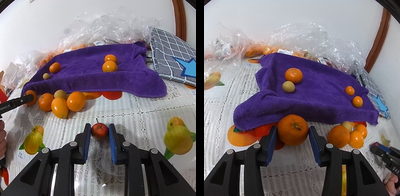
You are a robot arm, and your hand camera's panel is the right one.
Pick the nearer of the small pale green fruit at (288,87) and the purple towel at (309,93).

The small pale green fruit is closer to the camera.

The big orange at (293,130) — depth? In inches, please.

Roughly 3.9 in from the viewpoint.

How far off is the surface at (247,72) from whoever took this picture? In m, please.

0.205 m, roughly.

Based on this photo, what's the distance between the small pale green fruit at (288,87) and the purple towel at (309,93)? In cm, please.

I'd say 5.7 cm.

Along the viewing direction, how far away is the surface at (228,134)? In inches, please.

Somewhere near 3.6 in.

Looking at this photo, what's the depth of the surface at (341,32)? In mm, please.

The surface at (341,32) sits about 403 mm away.

